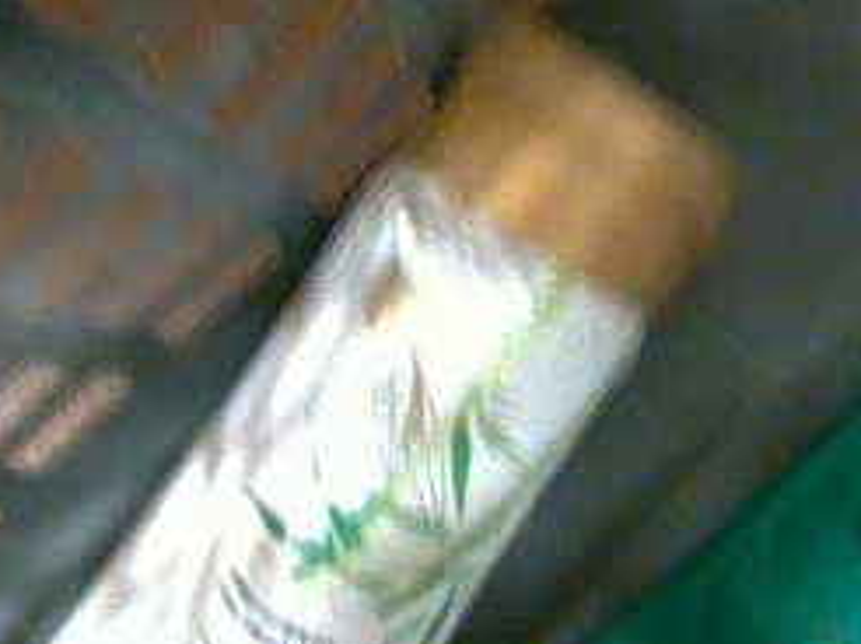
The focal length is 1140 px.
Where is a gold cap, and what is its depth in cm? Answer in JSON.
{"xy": [579, 152], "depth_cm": 15.8}
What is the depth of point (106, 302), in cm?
17.1
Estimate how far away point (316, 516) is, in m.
0.175
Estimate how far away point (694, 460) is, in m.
0.204
